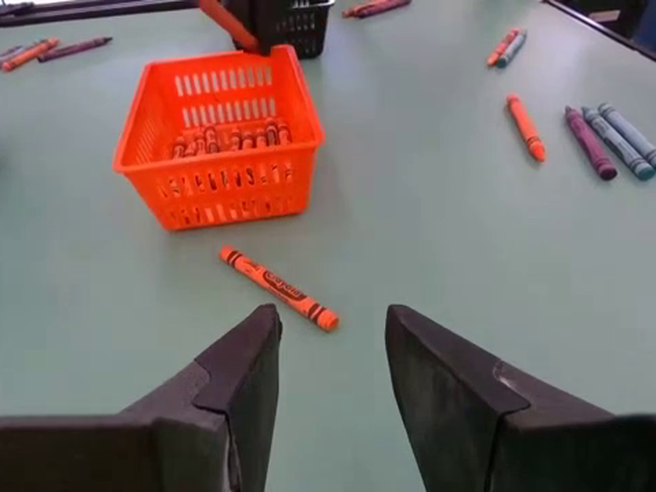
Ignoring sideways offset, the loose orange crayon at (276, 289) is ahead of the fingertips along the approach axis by 150 mm.
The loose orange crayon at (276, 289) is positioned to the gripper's left.
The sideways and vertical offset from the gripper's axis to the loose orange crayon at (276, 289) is 19 mm left and 59 mm down.
